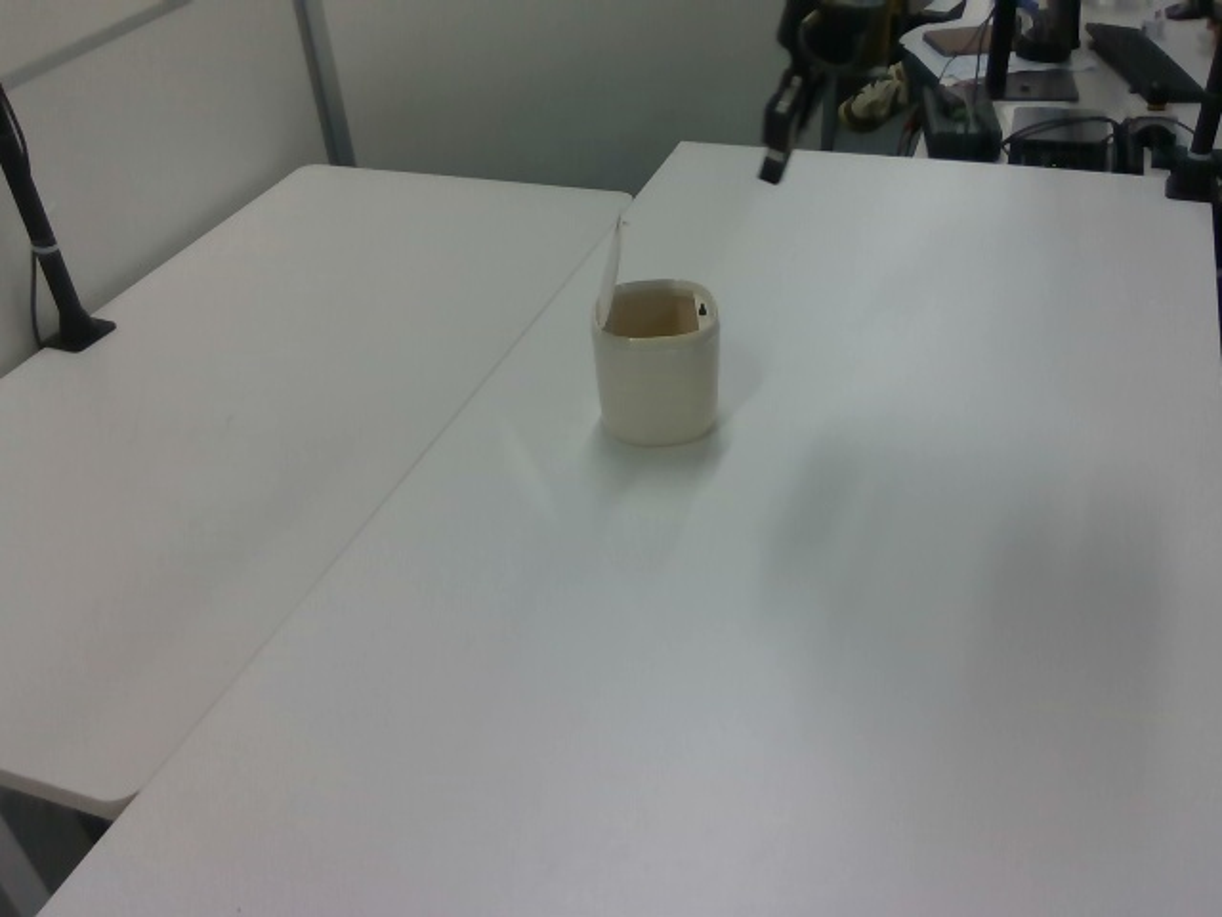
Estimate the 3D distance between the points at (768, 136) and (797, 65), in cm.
7.2
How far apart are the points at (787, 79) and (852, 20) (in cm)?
7.1
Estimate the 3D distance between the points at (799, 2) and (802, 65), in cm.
5.1
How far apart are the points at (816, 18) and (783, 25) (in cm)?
3.3
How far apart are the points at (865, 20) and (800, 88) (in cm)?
7.6
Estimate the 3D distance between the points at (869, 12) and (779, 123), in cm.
11.7
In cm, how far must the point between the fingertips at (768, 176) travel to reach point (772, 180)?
0.9
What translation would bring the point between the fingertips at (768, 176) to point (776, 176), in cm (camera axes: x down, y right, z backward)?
0.3, 0.6, 1.1
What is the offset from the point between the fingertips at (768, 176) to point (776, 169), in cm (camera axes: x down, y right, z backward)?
-0.2, 0.4, 2.2
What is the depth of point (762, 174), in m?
1.099
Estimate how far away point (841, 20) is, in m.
0.974
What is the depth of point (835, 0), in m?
0.970
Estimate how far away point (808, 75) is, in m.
1.007
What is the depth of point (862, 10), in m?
0.997
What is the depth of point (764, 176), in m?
1.105
